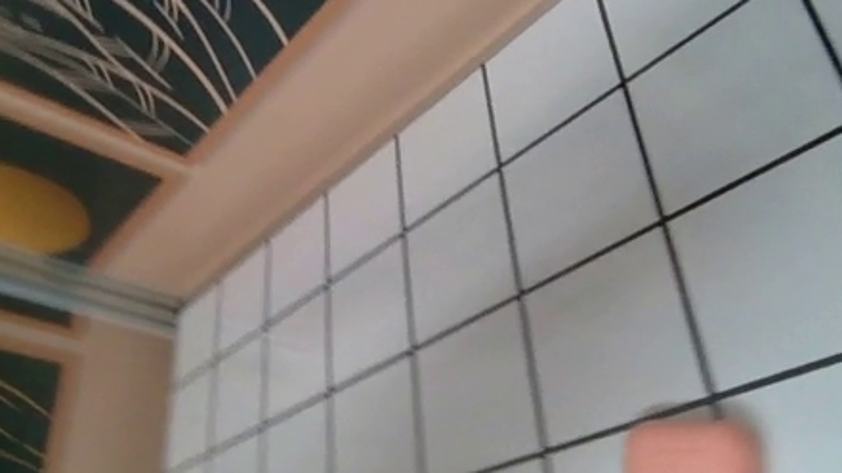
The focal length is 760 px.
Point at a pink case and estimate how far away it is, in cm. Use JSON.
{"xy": [688, 466], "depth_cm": 32.9}
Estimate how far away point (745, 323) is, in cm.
34.7
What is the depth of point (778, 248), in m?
0.345
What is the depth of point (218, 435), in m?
0.742
